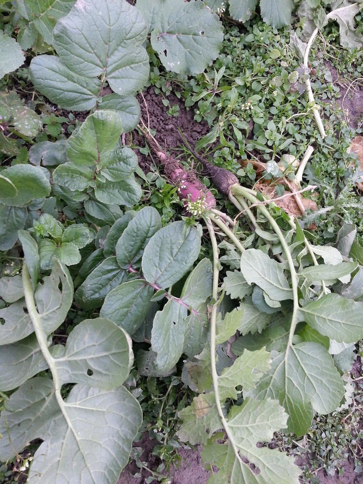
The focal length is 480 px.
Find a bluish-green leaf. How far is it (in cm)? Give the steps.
Pixel: (170, 254)
Endpoints: (150, 282), (190, 227)
Apparent size = √((190 − 150)² + (282 − 227)²) = 68 px
True size ≈ 8.6 cm
Depth = focal length × true size / apparent size = 480 × 8.6 / 68 = 60.7 cm
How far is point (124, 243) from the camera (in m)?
0.605
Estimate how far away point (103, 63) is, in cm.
62.0
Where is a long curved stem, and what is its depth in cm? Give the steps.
Pixel: (212, 335)
Endpoints: (208, 217), (239, 463)
Apparent size = √((239 − 208)² + (463 − 217)²) = 248 px
True size ≈ 32.2 cm
Depth = focal length × true size / apparent size = 480 × 32.2 / 248 = 62.3 cm
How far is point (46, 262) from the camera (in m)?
0.582
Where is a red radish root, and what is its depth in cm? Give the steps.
Pixel: (183, 179)
Endpoints: (138, 126), (208, 209)
Apparent size = √((208 − 138)² + (209 − 126)²) = 109 px
True size ≈ 16.4 cm
Depth = focal length × true size / apparent size = 480 × 16.4 / 109 = 72.2 cm
